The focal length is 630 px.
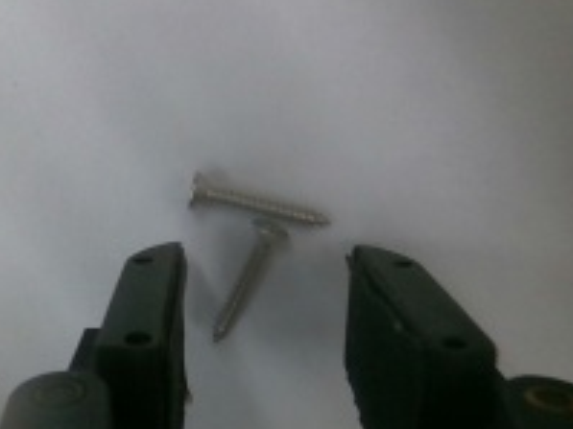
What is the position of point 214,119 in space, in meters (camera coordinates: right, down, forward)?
(-0.013, -0.016, 0.110)

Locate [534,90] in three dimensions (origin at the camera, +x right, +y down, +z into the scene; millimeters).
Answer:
(40, -20, 109)

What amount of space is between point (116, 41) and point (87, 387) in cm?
6.6

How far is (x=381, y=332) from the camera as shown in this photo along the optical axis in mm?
80

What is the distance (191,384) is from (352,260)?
3.9 cm

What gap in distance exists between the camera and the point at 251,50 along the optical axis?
0.108 metres

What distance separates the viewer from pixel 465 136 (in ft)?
0.360

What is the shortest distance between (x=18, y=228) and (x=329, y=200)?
5.7 cm

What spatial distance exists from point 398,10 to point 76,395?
0.260 feet

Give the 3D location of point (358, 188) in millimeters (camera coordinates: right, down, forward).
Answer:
(12, -4, 111)

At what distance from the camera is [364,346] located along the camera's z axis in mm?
86

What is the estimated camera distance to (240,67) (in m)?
0.109

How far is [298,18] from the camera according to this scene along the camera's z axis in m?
0.107

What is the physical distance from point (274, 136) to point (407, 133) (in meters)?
0.022

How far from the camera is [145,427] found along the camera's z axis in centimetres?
6.8

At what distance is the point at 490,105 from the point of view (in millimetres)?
109

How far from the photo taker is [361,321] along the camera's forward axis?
0.087 meters
